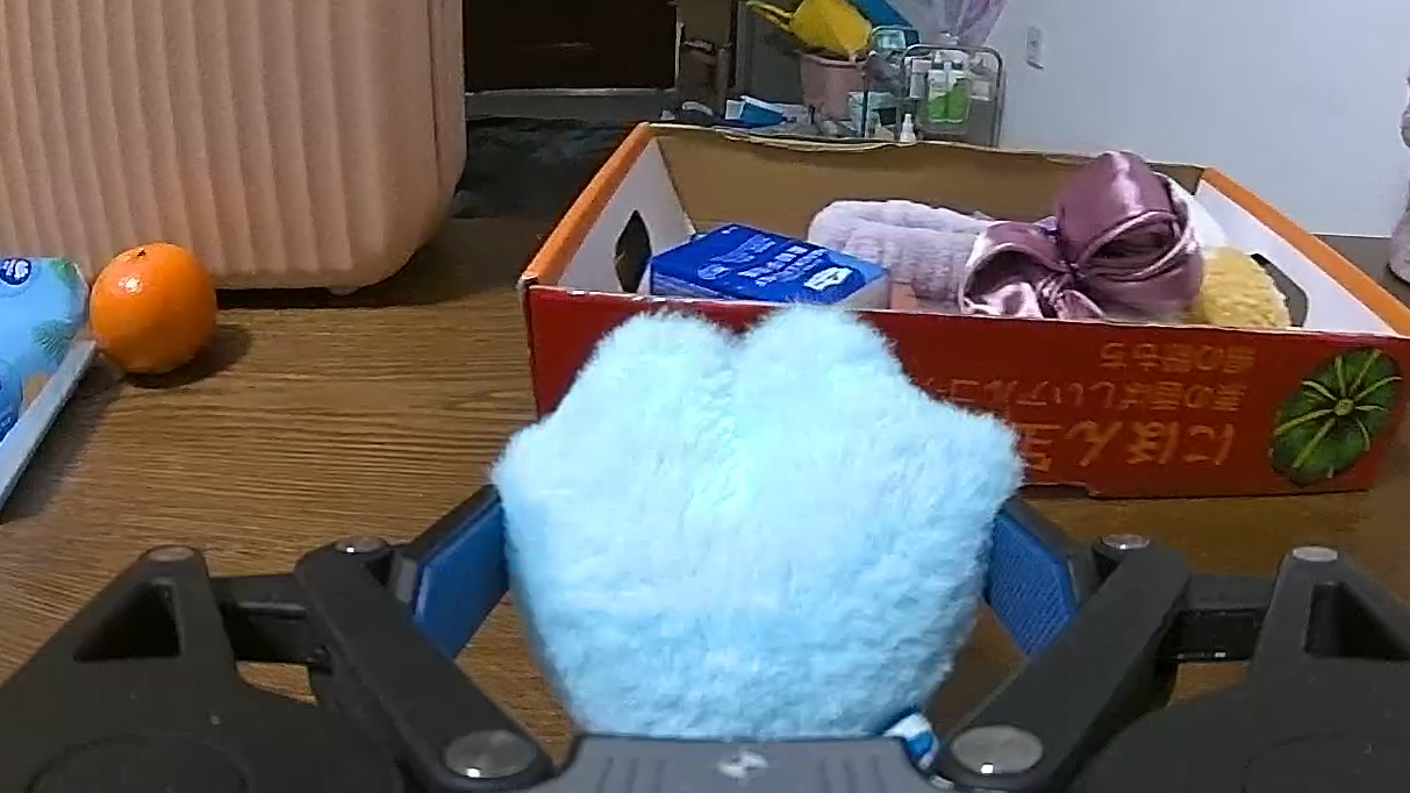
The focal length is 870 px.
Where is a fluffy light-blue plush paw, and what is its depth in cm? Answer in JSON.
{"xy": [758, 512], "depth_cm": 12.3}
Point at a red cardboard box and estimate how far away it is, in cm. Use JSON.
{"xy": [1076, 405], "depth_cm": 26.4}
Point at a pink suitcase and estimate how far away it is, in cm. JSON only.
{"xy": [194, 70], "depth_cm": 33.8}
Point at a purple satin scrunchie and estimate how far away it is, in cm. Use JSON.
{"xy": [1083, 250], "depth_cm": 30.0}
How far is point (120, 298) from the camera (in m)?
0.304
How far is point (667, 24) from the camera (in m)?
4.551
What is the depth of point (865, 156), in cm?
46.4
